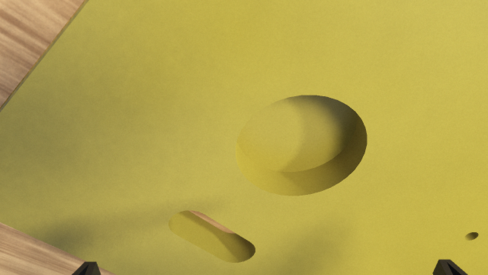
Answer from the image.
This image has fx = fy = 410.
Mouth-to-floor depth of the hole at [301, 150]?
Around 1.2 cm
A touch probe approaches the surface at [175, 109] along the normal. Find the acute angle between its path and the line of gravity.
Around 0 deg
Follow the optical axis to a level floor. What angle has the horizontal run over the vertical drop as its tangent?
Around 39 deg
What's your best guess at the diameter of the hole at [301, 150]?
Around 4.3 cm
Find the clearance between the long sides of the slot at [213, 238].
Around 1.6 cm
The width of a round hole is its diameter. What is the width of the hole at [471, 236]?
Around 0.5 cm
